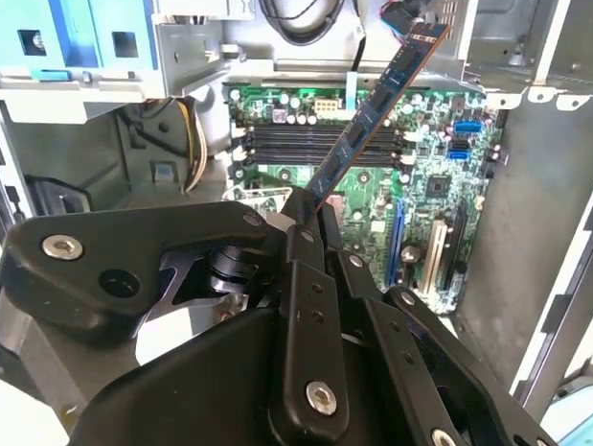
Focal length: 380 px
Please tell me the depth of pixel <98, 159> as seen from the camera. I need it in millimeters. 318 millimeters or so.
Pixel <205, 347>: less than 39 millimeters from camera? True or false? False.
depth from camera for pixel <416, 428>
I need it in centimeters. Roughly 6.4 centimeters from the viewpoint.
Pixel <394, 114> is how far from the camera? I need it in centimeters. Close to 33.1 centimeters.
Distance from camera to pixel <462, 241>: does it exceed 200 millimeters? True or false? True.
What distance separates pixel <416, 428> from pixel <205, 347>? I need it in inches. roughly 1.6 inches
